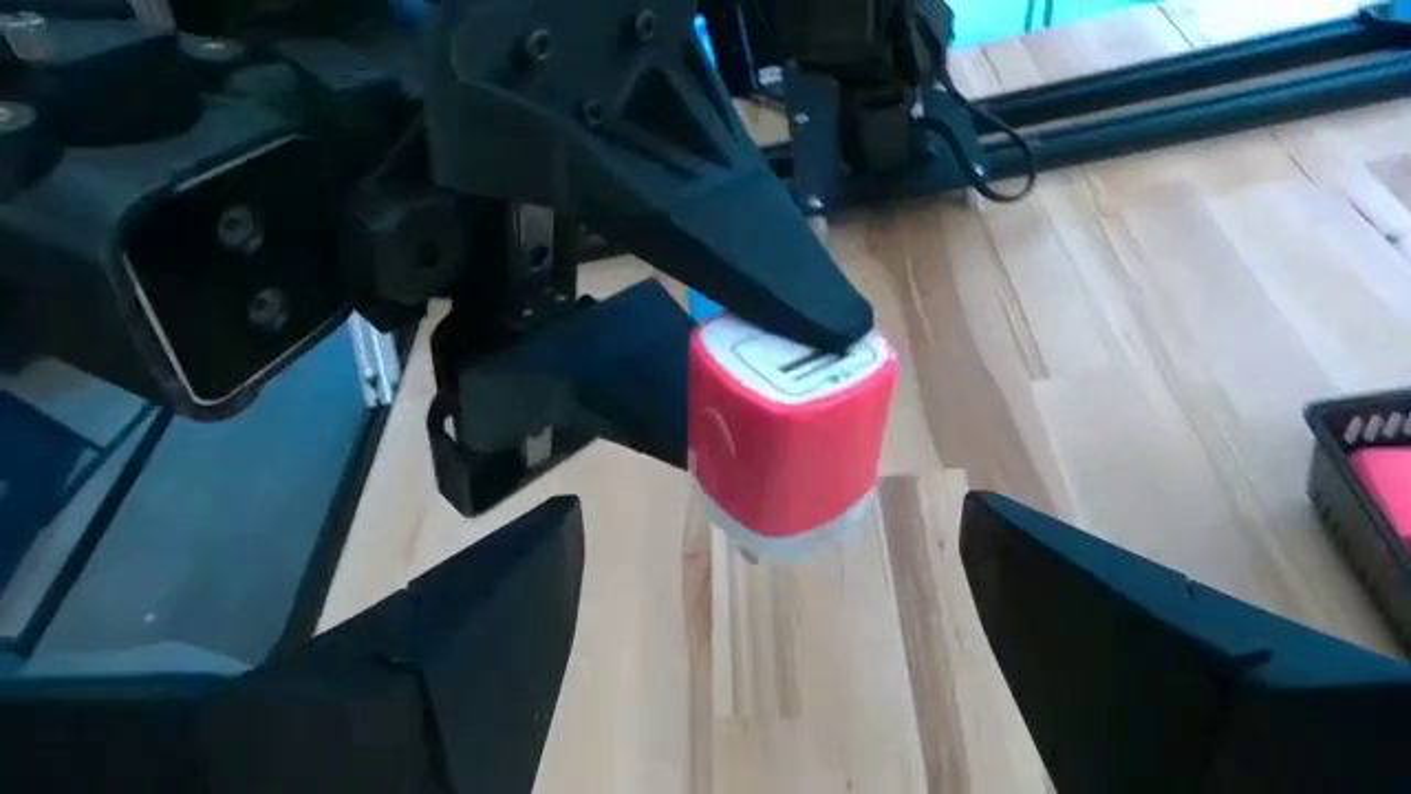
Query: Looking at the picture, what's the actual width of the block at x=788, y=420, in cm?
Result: about 3.3 cm
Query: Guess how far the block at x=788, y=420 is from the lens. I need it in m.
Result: about 0.107 m
